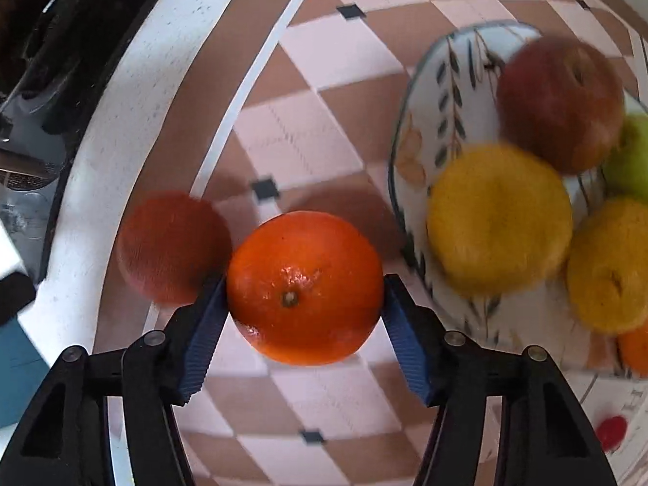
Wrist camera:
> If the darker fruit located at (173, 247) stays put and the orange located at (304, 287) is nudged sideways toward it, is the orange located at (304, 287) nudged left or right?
left
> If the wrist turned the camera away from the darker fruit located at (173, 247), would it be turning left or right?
right
